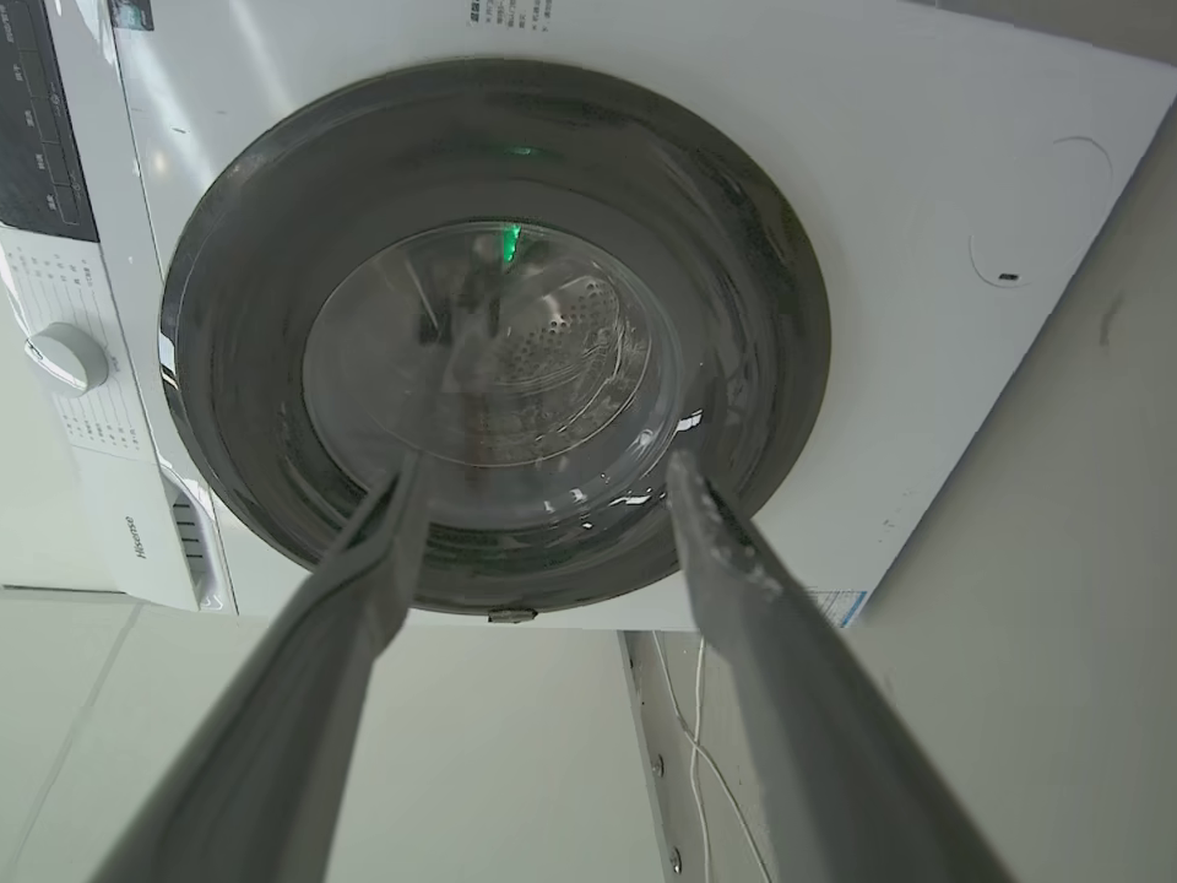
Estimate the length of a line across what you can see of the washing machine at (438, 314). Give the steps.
Actual size ≈ 86.9 cm
Opposite edges: (15, 314), (1048, 314)
Apparent size = 1048 - 15 = 1033 px
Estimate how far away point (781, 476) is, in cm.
51.8
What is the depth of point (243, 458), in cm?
46.1
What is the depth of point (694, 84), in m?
0.38
